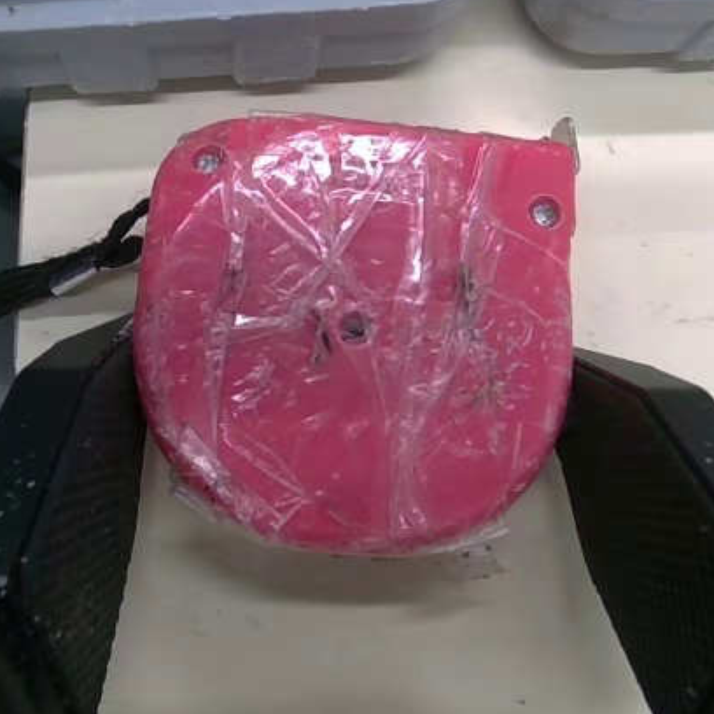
Hey, how wide's the pink tape measure seen at (354, 356)? Answer in centimetres. Digits only. Answer: 5.5
Give the depth of the pink tape measure seen at (354, 356) relative to the camera. Answer in centimetres. Digits only. Answer: 8.3
